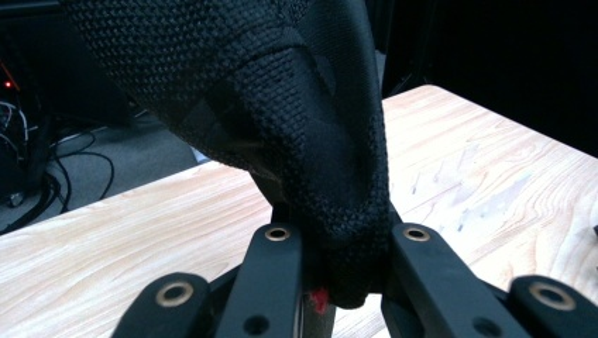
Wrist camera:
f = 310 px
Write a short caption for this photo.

Gripper holding dark textured fabric over a table

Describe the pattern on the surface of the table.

It has a pale wood-grain pattern.

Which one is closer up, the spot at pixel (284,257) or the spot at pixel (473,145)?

the spot at pixel (284,257)

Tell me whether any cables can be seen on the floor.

Yes, on the left

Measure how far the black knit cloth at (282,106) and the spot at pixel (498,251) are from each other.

360 mm

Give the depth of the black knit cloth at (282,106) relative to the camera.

71 mm

